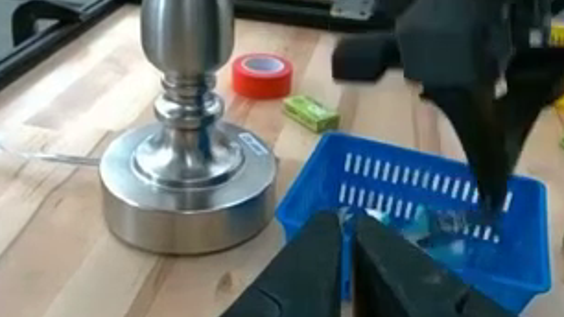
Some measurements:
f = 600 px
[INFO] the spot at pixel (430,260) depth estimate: 84 mm
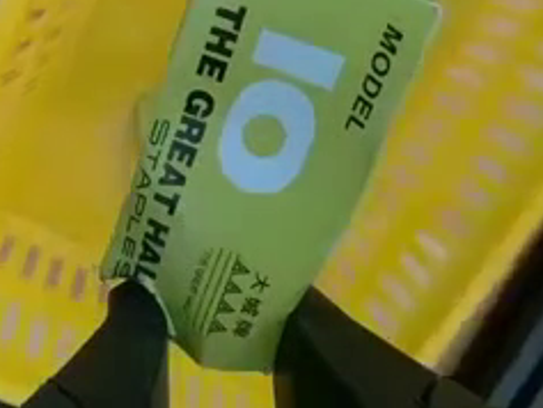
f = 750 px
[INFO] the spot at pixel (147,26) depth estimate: 193 mm
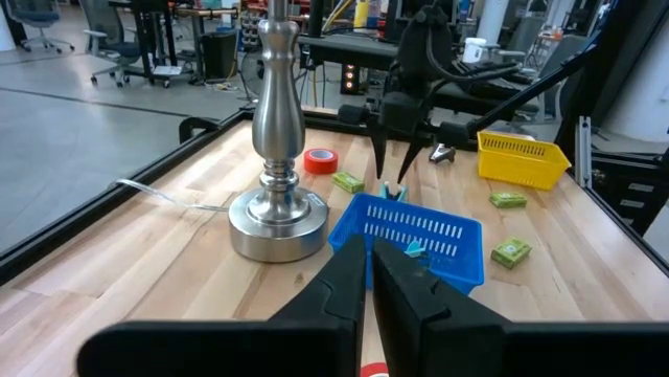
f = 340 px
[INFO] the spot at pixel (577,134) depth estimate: 731 mm
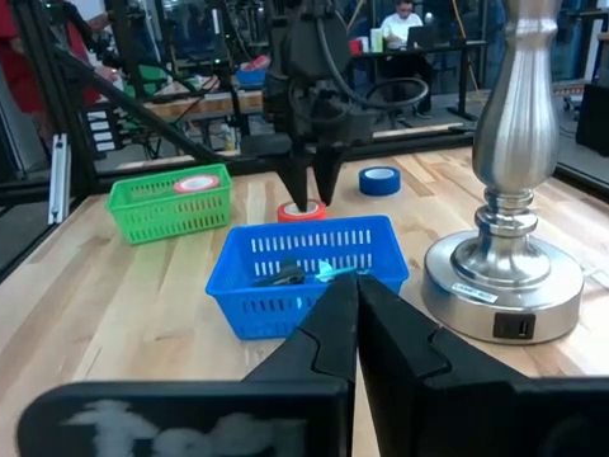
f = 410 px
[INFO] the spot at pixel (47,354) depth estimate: 358 mm
